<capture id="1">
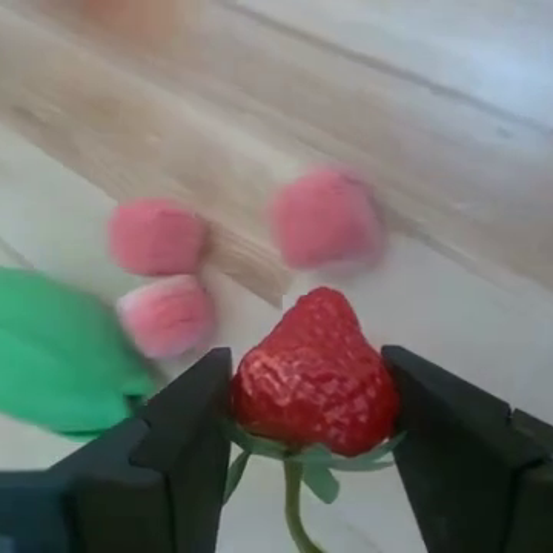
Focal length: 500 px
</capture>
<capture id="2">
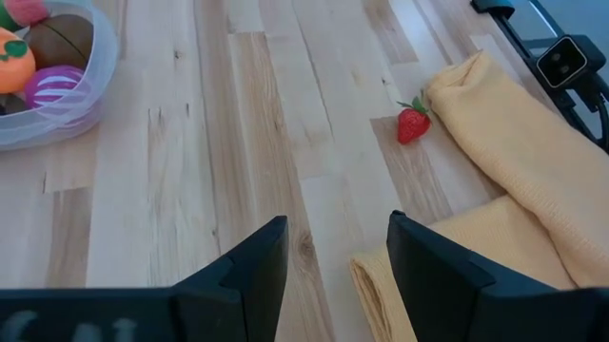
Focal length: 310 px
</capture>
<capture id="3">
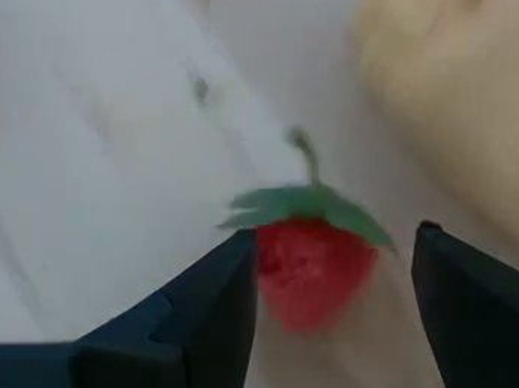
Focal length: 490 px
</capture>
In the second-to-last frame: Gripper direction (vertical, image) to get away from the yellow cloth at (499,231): up.
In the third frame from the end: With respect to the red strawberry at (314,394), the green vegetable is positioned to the left in the frame.
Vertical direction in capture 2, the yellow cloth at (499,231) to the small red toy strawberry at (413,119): up.
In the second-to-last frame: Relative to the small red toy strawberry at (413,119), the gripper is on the left.
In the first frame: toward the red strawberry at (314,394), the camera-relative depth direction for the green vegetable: closer
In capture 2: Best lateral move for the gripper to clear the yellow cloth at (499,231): left.
